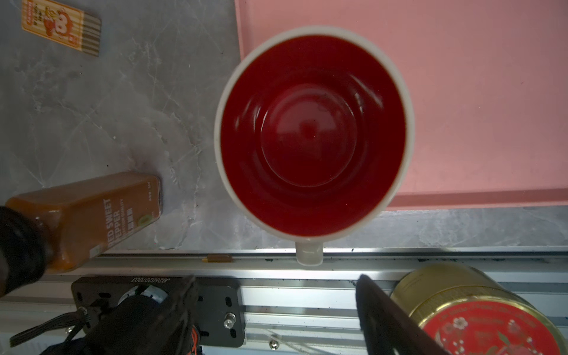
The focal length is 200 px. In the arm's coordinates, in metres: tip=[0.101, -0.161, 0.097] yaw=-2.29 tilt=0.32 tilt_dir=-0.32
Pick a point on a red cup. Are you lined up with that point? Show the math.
Red cup: pixel (314, 120)
Spot straight below the gripper: (287, 216)
Offset right in the picture ≈ 0.022 m
Offset up in the picture ≈ 0.079 m
Picture right, in the arm's axes = (cos(yaw), sin(yaw)) = (cos(-2.29), sin(-2.29)) = (-0.659, -0.752)
Picture up, in the arm's axes = (-sin(yaw), cos(yaw)) = (0.752, -0.659)
Move = offset right · picture right + offset up · picture up = 0.022 · (-0.659, -0.752) + 0.079 · (0.752, -0.659) = (0.045, -0.069) m
Goal = tip + move = (0.101, -0.161) + (0.045, -0.069) = (0.146, -0.230) m
Length of the move = √(0.045² + (-0.069)²) = 0.082 m
Lined up (within 0.02 m)? 0.082 ≥ 0.02, so no
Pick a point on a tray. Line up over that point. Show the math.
Tray: pixel (480, 56)
Spot straight below the gripper: (287, 216)
Offset right in the picture ≈ 0.132 m
Offset up in the picture ≈ 0.118 m
Picture right, in the arm's axes = (cos(yaw), sin(yaw)) = (cos(-2.29), sin(-2.29)) = (-0.659, -0.752)
Picture up, in the arm's axes = (-sin(yaw), cos(yaw)) = (0.752, -0.659)
Move = offset right · picture right + offset up · picture up = 0.132 · (-0.659, -0.752) + 0.118 · (0.752, -0.659) = (0.002, -0.177) m
Goal = tip + move = (0.101, -0.161) + (0.002, -0.177) = (0.103, -0.338) m
Length of the move = √(0.002² + (-0.177)²) = 0.177 m
Lined up already (within 0.02 m)? 0.177 ≥ 0.02, so no
